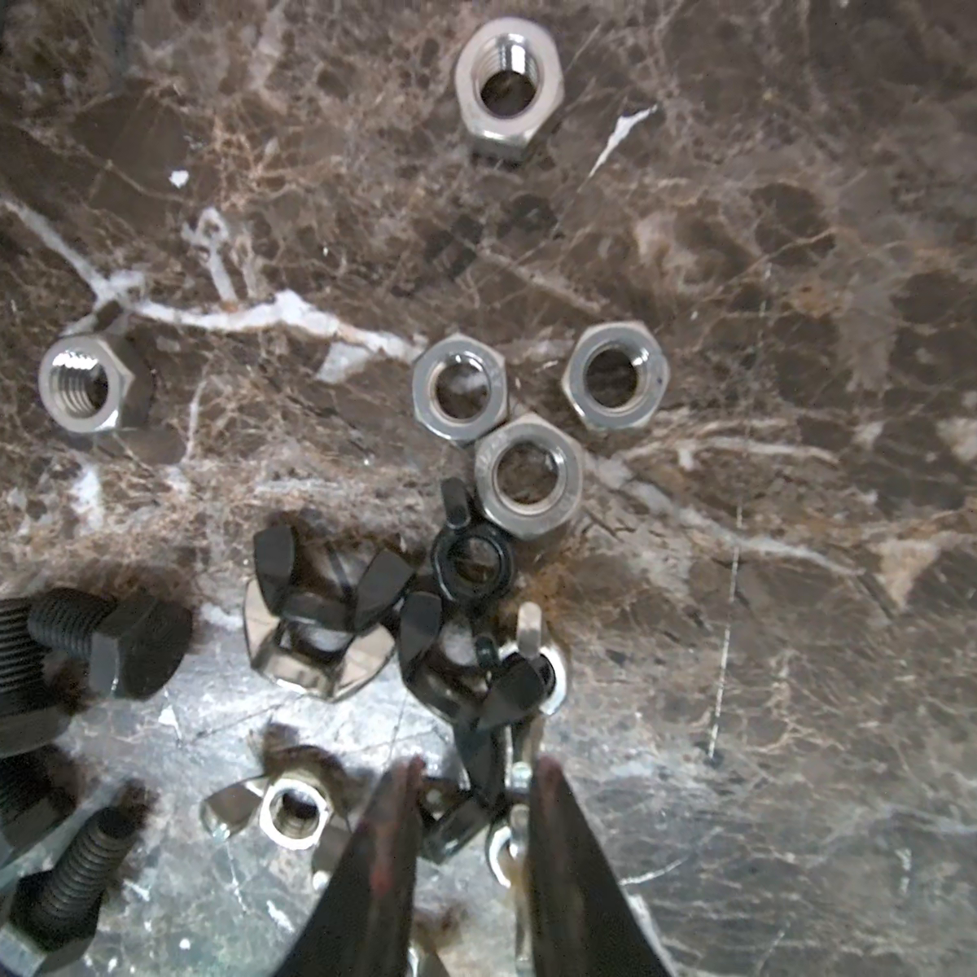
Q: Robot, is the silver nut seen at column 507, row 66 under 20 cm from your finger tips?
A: Yes
